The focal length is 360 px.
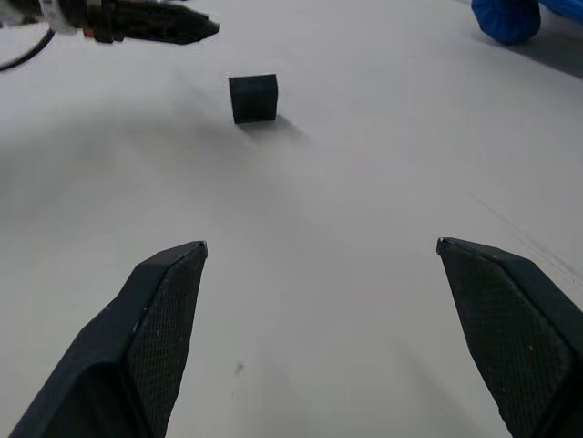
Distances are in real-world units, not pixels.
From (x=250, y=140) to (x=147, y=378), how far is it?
0.307 metres

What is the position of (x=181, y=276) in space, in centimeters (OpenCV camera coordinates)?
(-2.4, 1.3, 8.2)

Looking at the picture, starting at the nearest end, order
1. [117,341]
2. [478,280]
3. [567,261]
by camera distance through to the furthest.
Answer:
[117,341] → [478,280] → [567,261]

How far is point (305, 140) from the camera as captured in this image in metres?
0.354

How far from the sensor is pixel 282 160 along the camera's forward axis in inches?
13.04

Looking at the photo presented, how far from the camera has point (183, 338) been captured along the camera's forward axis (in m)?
0.082

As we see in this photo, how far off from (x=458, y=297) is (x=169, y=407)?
7.5 centimetres

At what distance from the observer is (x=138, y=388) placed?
0.061 m

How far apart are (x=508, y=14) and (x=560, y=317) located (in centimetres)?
57.6

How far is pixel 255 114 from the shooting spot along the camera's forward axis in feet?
1.199

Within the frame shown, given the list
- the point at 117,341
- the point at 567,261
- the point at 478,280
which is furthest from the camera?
the point at 567,261

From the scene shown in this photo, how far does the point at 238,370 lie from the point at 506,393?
0.131 m

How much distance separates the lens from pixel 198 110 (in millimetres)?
386

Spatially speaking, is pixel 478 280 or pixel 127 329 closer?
pixel 127 329

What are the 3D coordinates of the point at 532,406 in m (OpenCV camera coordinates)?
(0.045, 0.034, 0.065)

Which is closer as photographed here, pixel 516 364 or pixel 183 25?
pixel 516 364

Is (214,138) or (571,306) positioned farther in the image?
(214,138)

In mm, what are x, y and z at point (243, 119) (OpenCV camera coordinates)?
(-44, -102, 367)

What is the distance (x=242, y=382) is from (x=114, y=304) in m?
0.123

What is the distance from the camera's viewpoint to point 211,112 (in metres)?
0.384

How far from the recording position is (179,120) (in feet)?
1.219

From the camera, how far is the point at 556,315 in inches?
2.48
